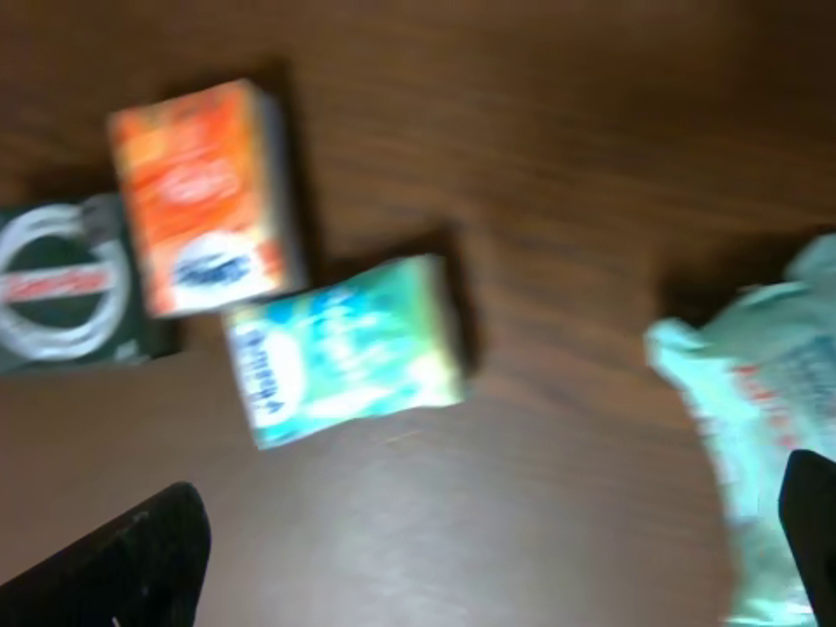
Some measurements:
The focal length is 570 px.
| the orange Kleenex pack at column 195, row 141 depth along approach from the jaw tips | 13 centimeters. |
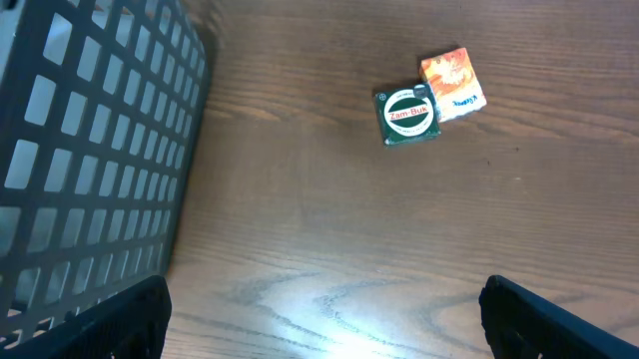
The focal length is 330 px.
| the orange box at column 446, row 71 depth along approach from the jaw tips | 32 centimeters. |
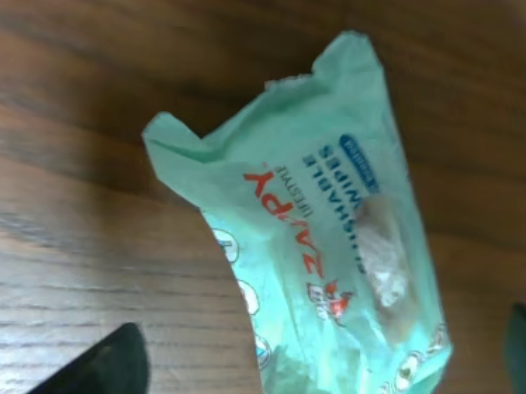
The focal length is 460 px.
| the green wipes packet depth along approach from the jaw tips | 3 centimeters. |
